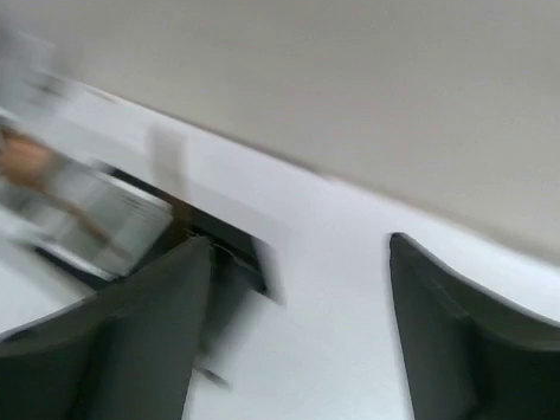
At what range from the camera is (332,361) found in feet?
1.51

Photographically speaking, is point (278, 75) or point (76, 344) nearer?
point (76, 344)

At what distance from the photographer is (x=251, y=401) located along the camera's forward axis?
45.2 centimetres

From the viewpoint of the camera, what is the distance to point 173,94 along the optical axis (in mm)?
612

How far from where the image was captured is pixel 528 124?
38.3 cm

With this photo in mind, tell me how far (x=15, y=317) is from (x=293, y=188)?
0.33 metres

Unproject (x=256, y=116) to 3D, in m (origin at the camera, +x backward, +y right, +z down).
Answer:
(-0.568, -0.028, -0.114)

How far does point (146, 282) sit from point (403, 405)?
396 mm

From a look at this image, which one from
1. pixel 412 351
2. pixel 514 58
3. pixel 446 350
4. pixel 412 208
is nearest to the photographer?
pixel 446 350

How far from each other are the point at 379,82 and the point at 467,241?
0.21 m

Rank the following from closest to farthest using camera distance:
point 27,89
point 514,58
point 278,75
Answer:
point 514,58, point 278,75, point 27,89

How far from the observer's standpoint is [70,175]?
17.61 inches

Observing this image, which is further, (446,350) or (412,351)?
(412,351)

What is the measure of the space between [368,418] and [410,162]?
0.26 m

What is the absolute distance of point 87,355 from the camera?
7.0cm

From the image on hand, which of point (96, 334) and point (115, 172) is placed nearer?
point (96, 334)

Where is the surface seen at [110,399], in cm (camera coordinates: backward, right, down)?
(-7.8, -2.7, 3.0)

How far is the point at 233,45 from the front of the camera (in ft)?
1.57

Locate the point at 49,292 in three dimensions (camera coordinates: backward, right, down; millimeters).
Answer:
(-527, -248, 89)

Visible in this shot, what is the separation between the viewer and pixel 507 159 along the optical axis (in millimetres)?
431

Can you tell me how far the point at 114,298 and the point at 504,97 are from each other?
1.208 ft

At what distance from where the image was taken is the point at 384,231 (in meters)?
0.53

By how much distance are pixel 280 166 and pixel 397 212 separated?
0.15 m
